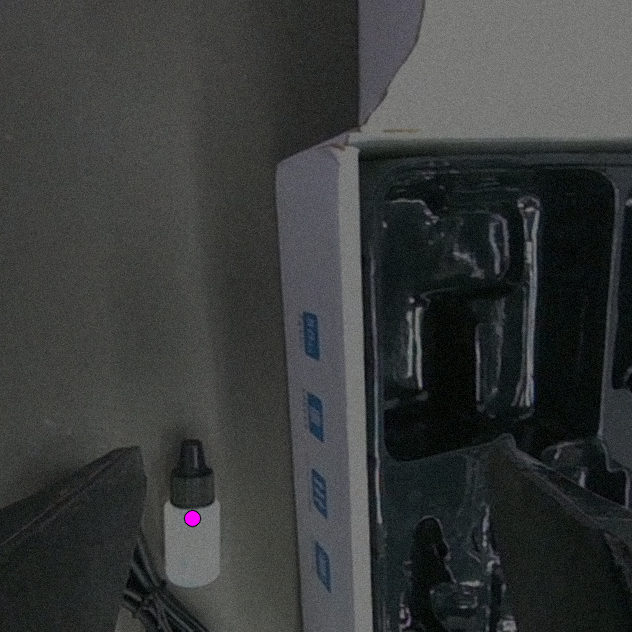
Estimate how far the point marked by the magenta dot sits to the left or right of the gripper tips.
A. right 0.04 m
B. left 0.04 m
B

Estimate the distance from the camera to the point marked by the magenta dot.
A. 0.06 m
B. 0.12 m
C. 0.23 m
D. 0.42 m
C

